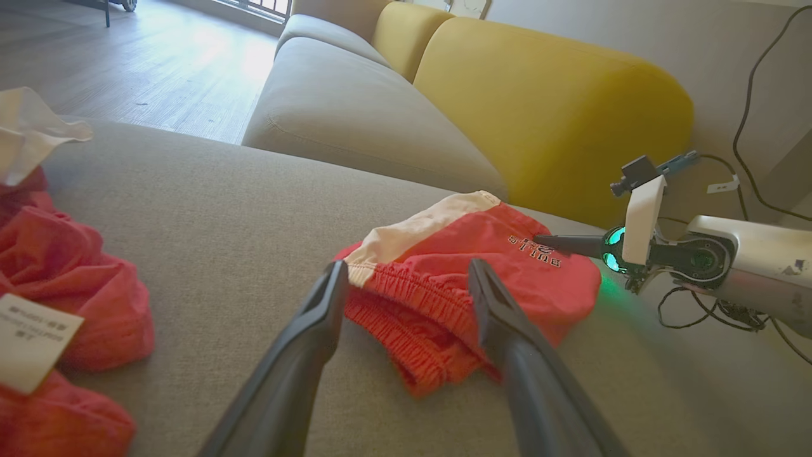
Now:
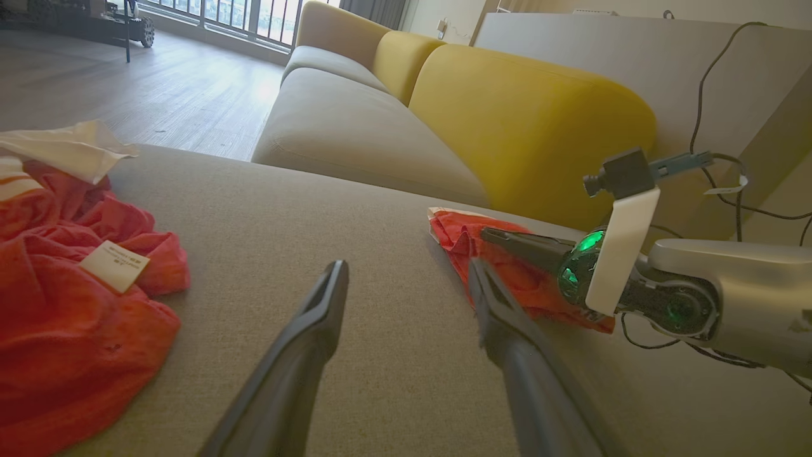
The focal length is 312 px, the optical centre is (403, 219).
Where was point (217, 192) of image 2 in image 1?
[198, 189]
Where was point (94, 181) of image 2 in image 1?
[10, 182]
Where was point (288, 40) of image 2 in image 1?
[282, 9]
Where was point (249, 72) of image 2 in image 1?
[240, 42]
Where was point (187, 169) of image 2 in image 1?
[159, 156]
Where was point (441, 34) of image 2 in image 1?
[448, 7]
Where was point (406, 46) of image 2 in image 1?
[411, 18]
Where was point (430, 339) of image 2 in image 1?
[494, 408]
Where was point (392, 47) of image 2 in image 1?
[396, 18]
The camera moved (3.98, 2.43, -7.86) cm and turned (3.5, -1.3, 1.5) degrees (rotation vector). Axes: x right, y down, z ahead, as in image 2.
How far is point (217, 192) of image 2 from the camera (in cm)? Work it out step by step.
Same point in image 1: (198, 189)
Lens distortion: small
Without the rotation = (198, 189) rotated by (-3.5, 1.3, -1.5) degrees = (208, 214)
Shift in y = 214 - 192 = 22 px
Pixels from centre = 214 - 219 = -5 px
Depth = (focal length · move down - pixels from centre · move ahead) / shift = (312 · 2.43 - (-5) · (-7.86)) / 22 = (758.16 - 39.3) / 22 = 718.86 / 22 = 32.7 cm
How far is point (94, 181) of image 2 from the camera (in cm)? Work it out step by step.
Same point in image 1: (10, 182)
Lens distortion: too large to triangulate
Depth ≈ 23.2 cm
